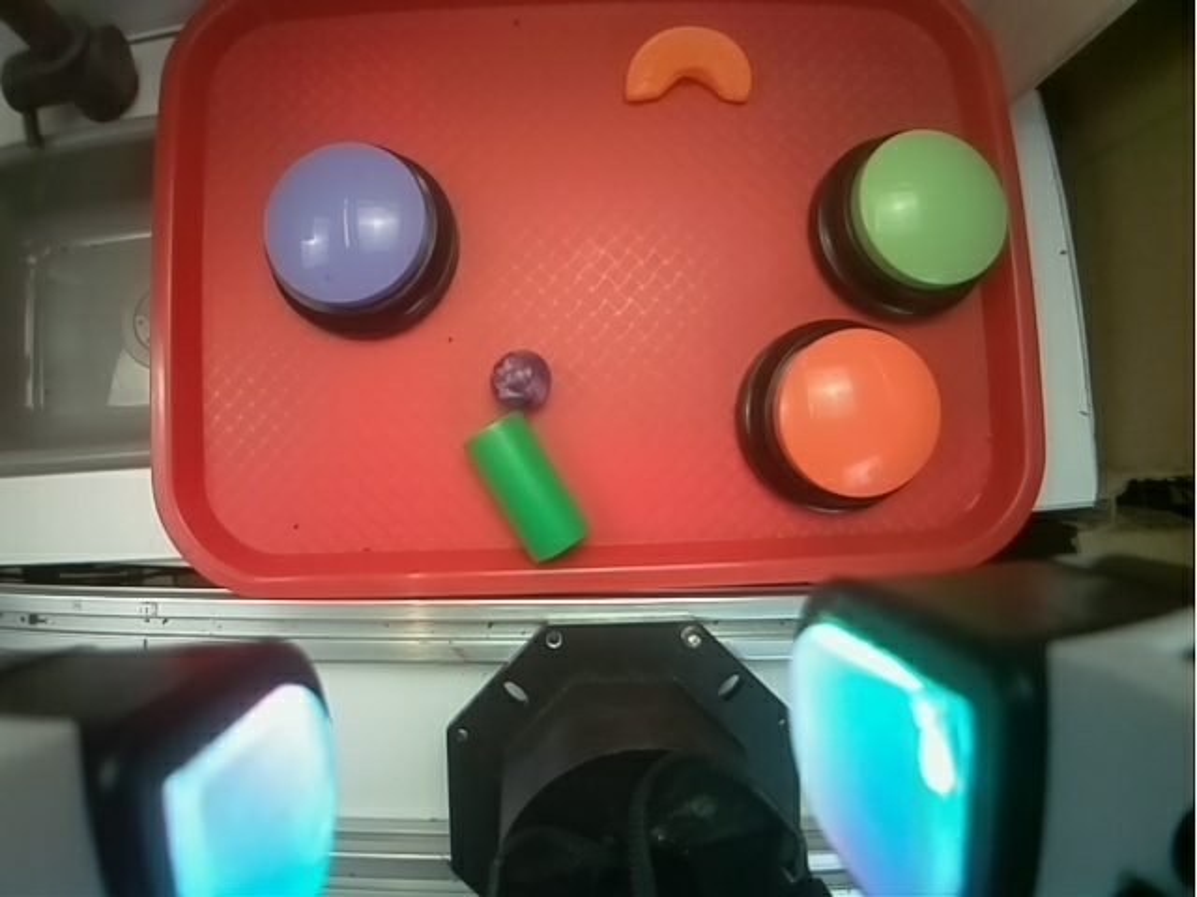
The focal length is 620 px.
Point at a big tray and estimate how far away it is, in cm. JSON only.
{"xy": [206, 507], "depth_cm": 28.1}
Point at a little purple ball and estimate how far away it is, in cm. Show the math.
Location: (519, 378)
Edge pixels: (490, 381), (550, 381)
Span in pixels = 550 - 490 = 60 px
Actual span ≈ 2.6 cm
Depth = focal length * actual span / span in pixels = 620 * 2.6 / 60 = 26.9 cm
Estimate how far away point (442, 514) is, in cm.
28.4
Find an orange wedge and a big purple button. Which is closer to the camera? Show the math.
Orange wedge: pixel (689, 66), depth ≈ 28.7 cm
Big purple button: pixel (352, 228), depth ≈ 25.1 cm
Compare the depths: 25.1 < 28.7
Closer to the camera: big purple button
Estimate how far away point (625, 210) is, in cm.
29.0
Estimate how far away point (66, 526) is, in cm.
28.4
